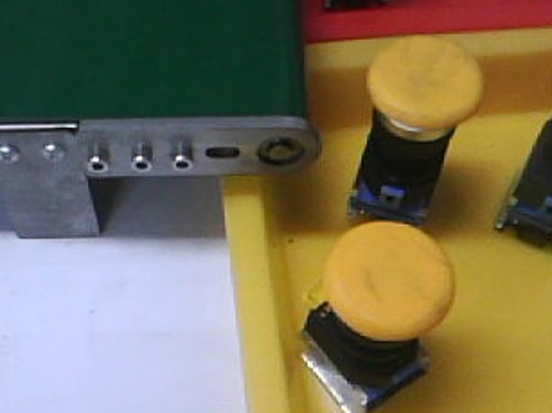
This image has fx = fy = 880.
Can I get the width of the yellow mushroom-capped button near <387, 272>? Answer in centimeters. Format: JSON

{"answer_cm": 3.7}

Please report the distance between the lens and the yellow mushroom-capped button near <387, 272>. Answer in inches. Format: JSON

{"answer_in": 10.0}

